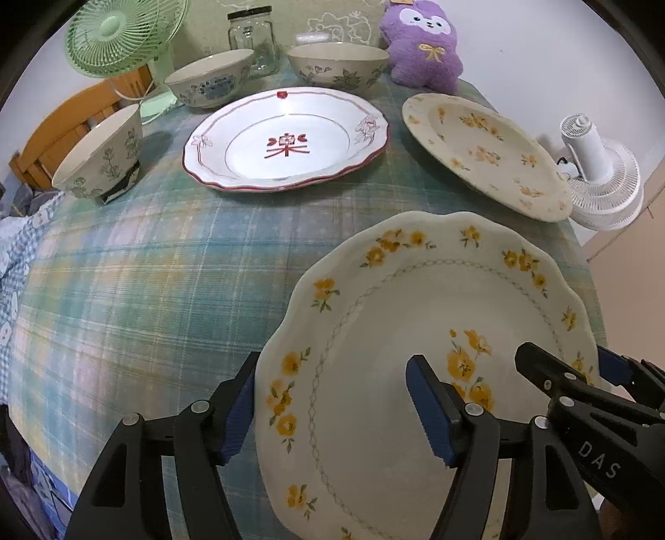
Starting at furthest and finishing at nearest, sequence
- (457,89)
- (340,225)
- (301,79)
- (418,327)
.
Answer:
(457,89) → (301,79) → (340,225) → (418,327)

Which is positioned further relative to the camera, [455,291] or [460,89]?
[460,89]

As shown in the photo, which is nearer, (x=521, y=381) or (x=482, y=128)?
(x=521, y=381)

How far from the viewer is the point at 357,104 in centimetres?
19.8

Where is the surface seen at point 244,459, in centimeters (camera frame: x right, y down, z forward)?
(-4.9, 9.2, 11.0)

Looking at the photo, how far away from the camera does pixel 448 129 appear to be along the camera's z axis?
0.221 metres

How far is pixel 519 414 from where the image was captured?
11.2cm

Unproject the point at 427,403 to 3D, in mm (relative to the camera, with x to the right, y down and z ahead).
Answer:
(33, 41, 82)

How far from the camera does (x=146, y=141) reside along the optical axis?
0.230 m

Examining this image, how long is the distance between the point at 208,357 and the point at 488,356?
164mm

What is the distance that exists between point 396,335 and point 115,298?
20.3 cm

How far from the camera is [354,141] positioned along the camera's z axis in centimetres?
19.0

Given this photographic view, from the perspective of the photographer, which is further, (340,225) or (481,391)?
(340,225)

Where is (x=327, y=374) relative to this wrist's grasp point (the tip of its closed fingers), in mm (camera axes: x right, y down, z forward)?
(-3, 5, -16)

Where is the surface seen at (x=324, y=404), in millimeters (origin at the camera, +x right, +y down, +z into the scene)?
(-5, 53, 109)

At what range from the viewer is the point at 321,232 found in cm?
16.9

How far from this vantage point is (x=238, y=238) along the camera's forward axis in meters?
0.166

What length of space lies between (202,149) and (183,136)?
112mm

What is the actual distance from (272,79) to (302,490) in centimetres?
48.0

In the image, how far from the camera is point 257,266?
0.157m

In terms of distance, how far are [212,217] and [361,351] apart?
0.480 ft

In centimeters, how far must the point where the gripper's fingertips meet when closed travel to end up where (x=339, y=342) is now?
1.5

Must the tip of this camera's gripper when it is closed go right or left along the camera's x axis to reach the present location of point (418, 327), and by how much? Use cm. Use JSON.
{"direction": "right", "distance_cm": 4.5}

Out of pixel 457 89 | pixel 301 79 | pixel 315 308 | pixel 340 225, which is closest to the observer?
pixel 315 308

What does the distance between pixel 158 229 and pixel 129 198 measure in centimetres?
8.2

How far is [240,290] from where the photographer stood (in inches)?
5.91

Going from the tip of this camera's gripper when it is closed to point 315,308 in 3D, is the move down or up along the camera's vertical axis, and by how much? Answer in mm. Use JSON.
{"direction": "up", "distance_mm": 26}
